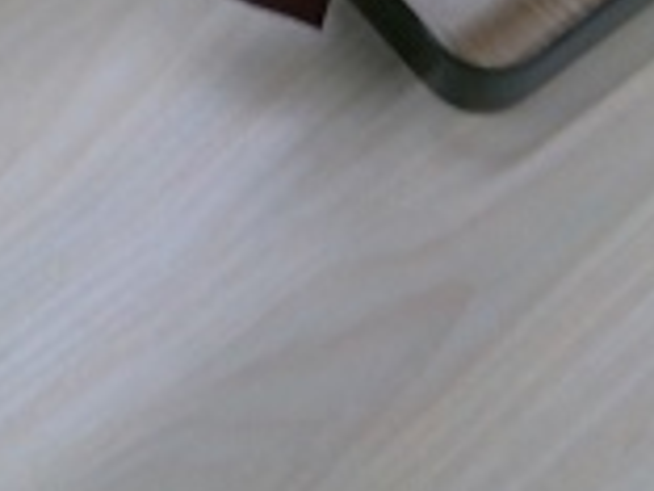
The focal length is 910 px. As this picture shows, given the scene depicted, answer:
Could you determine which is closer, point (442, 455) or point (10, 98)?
point (442, 455)

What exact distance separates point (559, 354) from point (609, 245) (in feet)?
0.11

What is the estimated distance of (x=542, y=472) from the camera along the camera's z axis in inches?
9.62

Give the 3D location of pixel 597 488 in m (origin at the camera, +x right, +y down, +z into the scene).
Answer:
(0.070, 0.064, 0.242)

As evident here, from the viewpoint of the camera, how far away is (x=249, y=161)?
0.27 metres

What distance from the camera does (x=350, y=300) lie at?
259mm

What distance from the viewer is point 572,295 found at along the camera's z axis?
25.6cm

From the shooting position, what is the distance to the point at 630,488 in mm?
242

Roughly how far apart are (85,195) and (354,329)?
91 millimetres

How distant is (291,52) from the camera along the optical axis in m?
0.28

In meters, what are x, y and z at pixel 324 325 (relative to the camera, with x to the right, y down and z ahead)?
(-0.001, 0.023, 0.258)

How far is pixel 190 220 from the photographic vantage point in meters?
0.27

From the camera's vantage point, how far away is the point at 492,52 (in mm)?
266

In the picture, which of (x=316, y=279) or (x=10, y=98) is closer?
(x=316, y=279)

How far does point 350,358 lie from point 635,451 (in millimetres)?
78

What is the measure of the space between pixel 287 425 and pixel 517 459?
0.204ft

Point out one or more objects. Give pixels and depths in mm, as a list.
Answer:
- pale wooden table (48, 195): 272 mm
